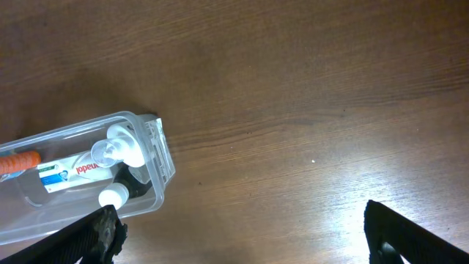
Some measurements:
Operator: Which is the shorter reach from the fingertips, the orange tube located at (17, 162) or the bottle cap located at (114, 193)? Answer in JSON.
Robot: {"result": "bottle cap"}
